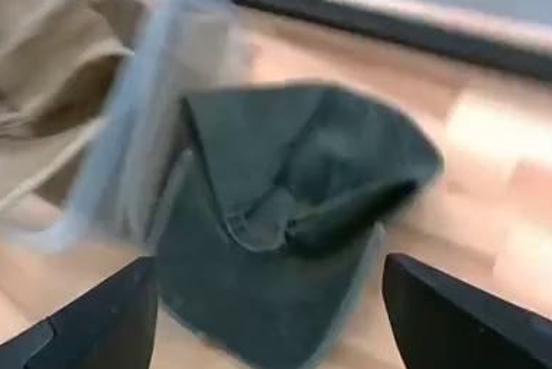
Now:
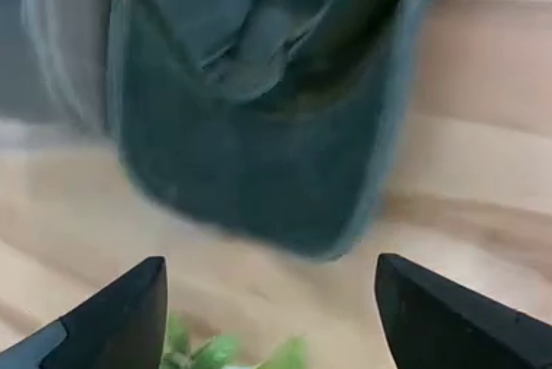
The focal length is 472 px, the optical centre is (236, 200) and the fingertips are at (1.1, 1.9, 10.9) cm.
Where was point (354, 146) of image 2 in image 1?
[325, 305]
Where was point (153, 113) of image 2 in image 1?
[182, 237]
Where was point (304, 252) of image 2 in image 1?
out of view
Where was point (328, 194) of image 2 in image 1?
[296, 334]
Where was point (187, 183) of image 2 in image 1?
[191, 297]
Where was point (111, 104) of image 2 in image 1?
[157, 224]
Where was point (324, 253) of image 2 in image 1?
out of view
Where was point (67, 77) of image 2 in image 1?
[133, 199]
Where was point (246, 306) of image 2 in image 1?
out of view
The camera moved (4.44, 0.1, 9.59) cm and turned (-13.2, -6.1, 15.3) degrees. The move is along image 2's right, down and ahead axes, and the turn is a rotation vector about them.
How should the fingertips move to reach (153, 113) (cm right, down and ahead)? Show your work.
Same point in image 1: (182, 237)
Lens distortion: small
With the camera's turn undone = (182, 237) rotated by (13.2, 6.1, -15.3) degrees = (229, 135)
Shift in x = 229 - 153 = 76 px
Pixels from centre = 229 - 236 = -7 px
Depth = (focal length * move right - pixels from centre * move ahead) / shift = (472 * 4.44 - (-7) * 9.59) / 76 = (2095.68 - (-67.13)) / 76 = 2162.81 / 76 = 28.5 cm
Right of the camera = (x - centre x) * depth / focal length = (153 - 236) * 28.5 / 472 = -5.0 cm
Down from the camera = (y - centre y) * depth / focal length = (113 - 200) * 28.5 / 472 = -5.3 cm
Offset = (right, down, depth) - fingertips = (-5.0, -5.3, 28.5) - (1.1, 1.9, 10.9) = (-6.1, -7.2, 17.6) cm
Is that point where the fingertips would close? no
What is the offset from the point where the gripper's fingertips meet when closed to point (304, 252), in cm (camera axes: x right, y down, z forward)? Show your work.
Same point in image 1: out of view, so can't triangulate
Depth ≈ 25.8 cm
Right of the camera = (x - centre x) * depth / focal length = (304 - 236) * 25.8 / 472 = 3.7 cm
Down from the camera = (y - centre y) * depth / focal length = (252 - 200) * 25.8 / 472 = 2.8 cm
Offset = (right, down, depth) - fingertips = (3.7, 2.8, 25.8) - (1.1, 1.9, 10.9) = (2.6, 0.9, 14.9) cm
Is that point where the fingertips would close? no
